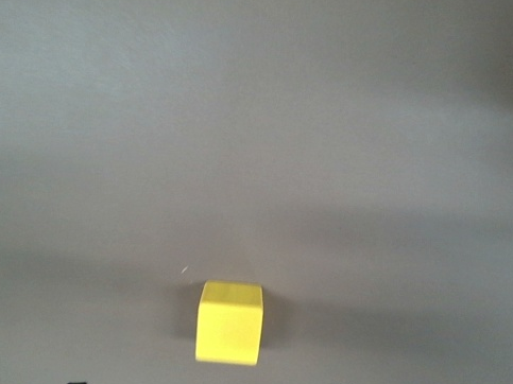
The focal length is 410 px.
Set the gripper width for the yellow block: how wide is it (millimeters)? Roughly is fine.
50mm.
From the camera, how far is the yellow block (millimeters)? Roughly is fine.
311mm.
